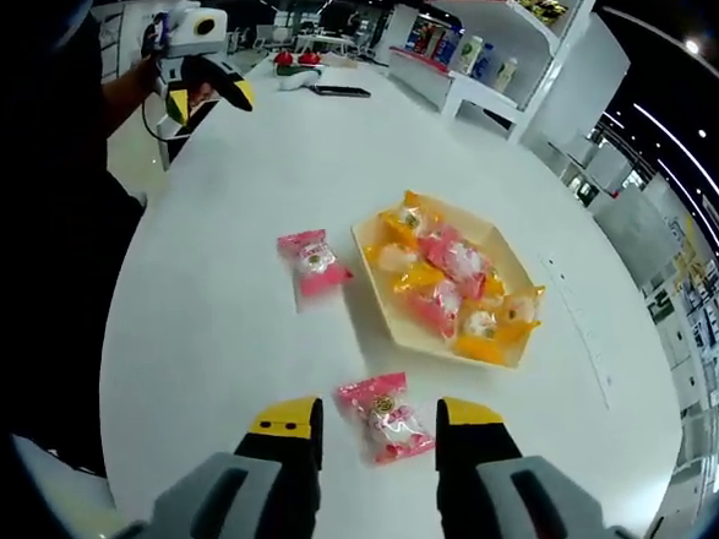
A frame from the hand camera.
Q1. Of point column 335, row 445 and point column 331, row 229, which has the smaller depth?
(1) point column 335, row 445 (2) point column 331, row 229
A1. (1)

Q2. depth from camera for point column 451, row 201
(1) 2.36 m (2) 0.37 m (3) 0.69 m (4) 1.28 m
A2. (2)

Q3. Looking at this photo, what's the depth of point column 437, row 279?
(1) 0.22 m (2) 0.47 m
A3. (1)

